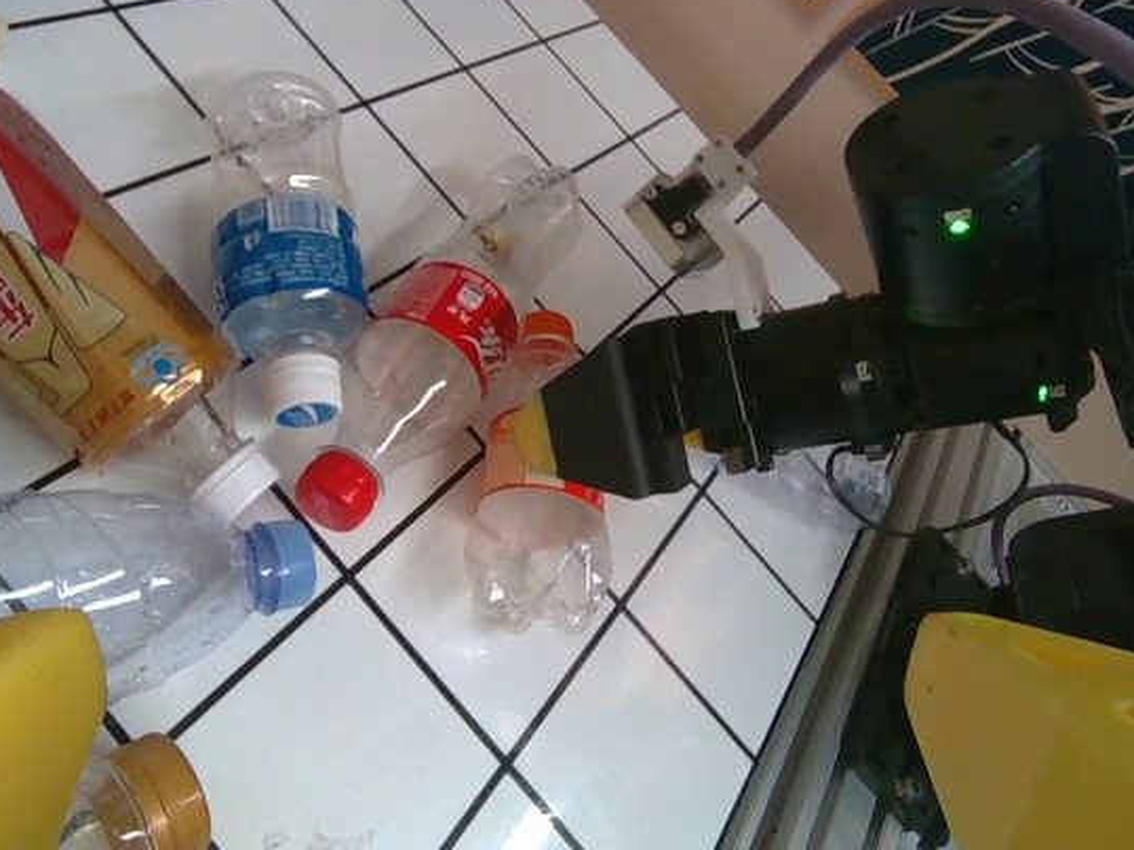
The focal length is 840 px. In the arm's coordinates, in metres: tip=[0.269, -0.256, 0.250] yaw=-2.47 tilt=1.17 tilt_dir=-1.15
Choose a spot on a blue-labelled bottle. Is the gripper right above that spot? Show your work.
Blue-labelled bottle: pixel (289, 275)
Going straight down, the gripper lands at: (144, 834)
Gap right in the image ≈ 0.005 m
Gap up in the image ≈ 0.194 m
Image right, in the arm's axes = (cos(yaw), sin(yaw)) = (cos(-2.47), sin(-2.47)) = (-0.783, -0.622)
Image up, in the arm's axes = (-sin(yaw), cos(yaw)) = (0.622, -0.783)
Move = gap right × image right + gap up × image up = 0.005 × (-0.783, -0.622) + 0.194 × (0.622, -0.783) = (0.117, -0.155) m
Goal = tip + move = (0.269, -0.256) + (0.117, -0.155) = (0.386, -0.411) m
Distance to move = √(0.117² + (-0.155)²) = 0.194 m
Lined up (within 0.02 m)? 0.194 ≥ 0.02, so no
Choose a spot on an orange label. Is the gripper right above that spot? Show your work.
Orange label: pixel (504, 465)
Going straight down, the gripper lands at: (144, 834)
Gap right in the image ≈ 0.112 m
Gap up in the image ≈ 0.144 m
Image right, in the arm's axes = (cos(yaw), sin(yaw)) = (cos(-2.47), sin(-2.47)) = (-0.783, -0.622)
Image up, in the arm's axes = (-sin(yaw), cos(yaw)) = (0.622, -0.783)
Move = gap right × image right + gap up × image up = 0.112 × (-0.783, -0.622) + 0.144 × (0.622, -0.783) = (0.002, -0.182) m
Goal = tip + move = (0.269, -0.256) + (0.002, -0.182) = (0.271, -0.438) m
Distance to move = √(0.002² + (-0.182)²) = 0.182 m
Lined up (within 0.02 m)? 0.182 ≥ 0.02, so no
